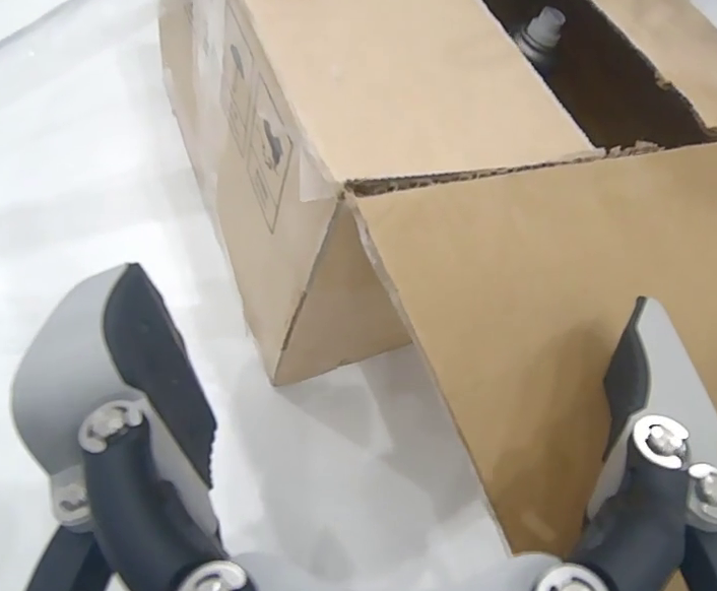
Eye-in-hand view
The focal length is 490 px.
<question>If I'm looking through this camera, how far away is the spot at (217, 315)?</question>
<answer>approximately 27.9 cm</answer>
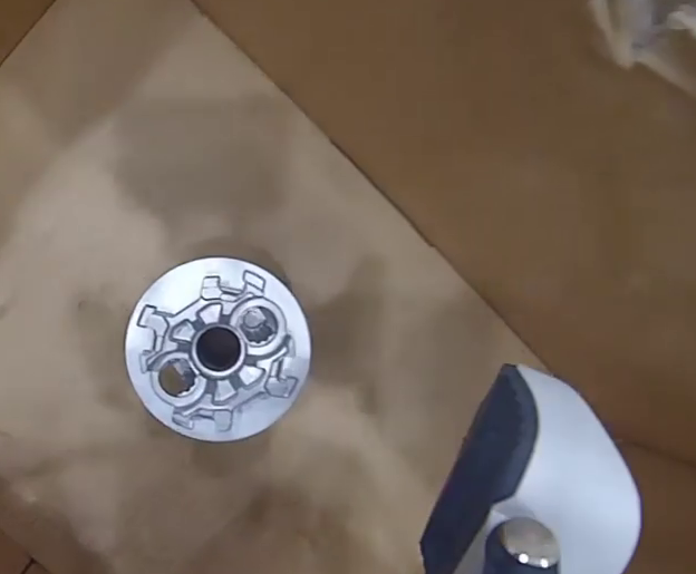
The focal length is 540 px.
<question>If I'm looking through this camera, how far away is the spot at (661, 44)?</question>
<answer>approximately 8.7 cm</answer>
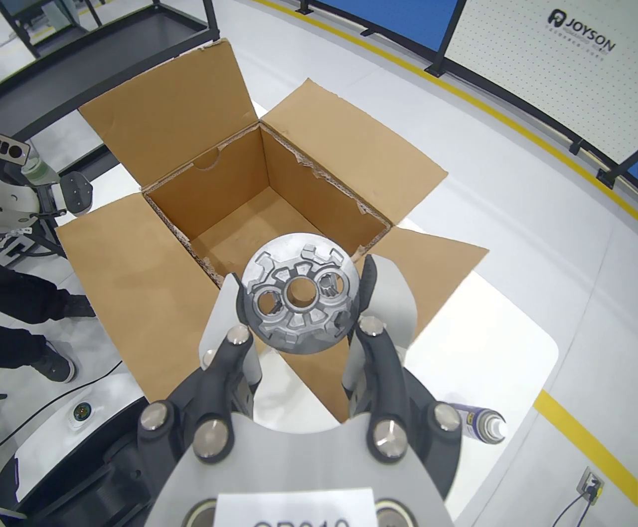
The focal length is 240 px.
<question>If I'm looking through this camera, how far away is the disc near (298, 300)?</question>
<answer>approximately 10.4 cm</answer>
